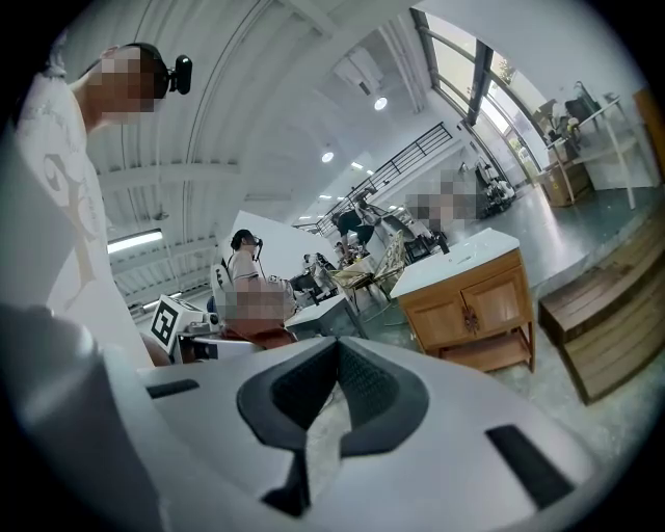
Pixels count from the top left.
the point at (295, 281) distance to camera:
368.3 centimetres
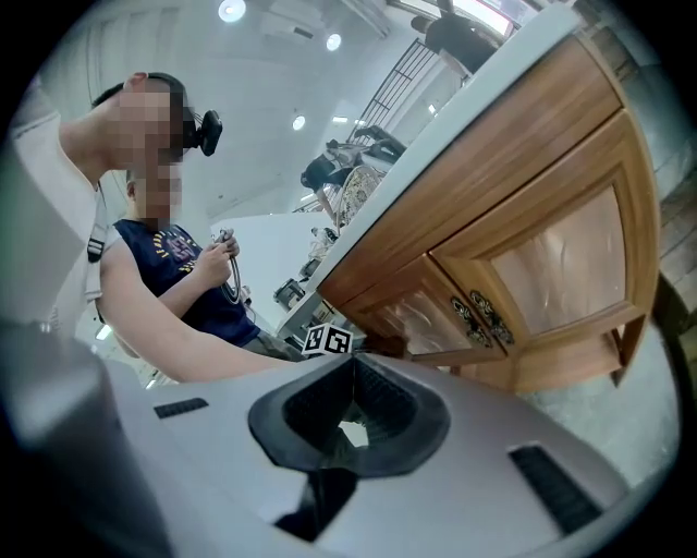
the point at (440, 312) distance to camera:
25.2 centimetres
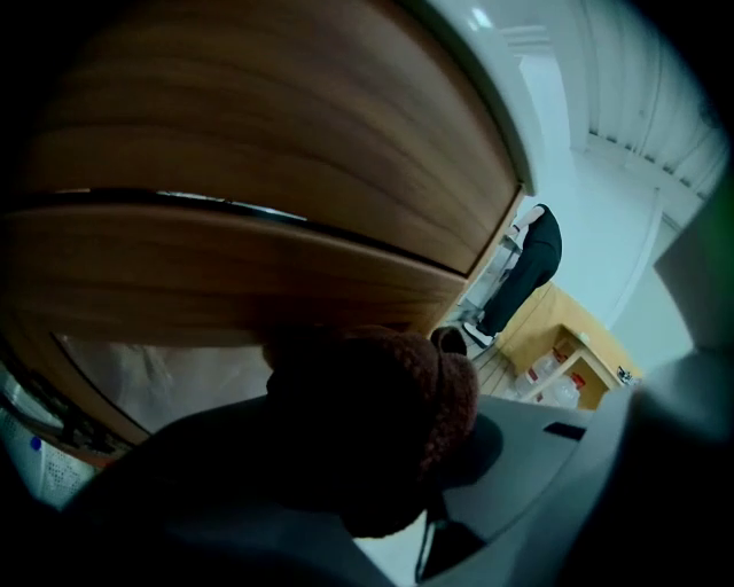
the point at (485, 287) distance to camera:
160.0 centimetres
